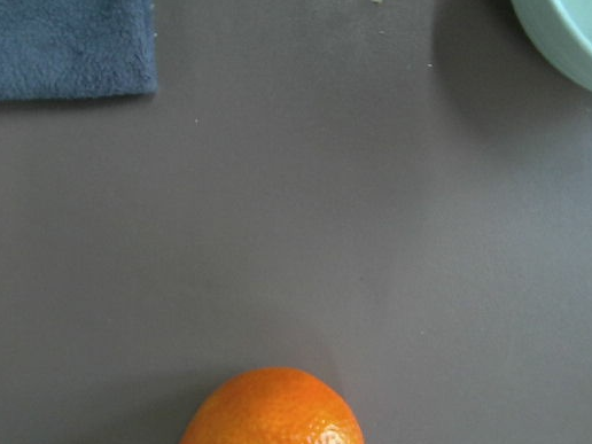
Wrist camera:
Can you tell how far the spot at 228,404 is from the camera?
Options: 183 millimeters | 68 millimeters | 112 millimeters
183 millimeters
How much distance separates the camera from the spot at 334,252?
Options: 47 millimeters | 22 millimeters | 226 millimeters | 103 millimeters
226 millimeters
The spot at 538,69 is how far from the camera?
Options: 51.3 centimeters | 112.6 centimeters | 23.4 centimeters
23.4 centimeters
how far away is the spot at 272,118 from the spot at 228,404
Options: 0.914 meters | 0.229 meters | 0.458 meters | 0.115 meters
0.115 meters
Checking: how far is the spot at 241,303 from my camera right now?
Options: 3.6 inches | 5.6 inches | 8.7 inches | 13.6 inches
8.7 inches
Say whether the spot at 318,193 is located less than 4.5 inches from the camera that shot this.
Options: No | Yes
No
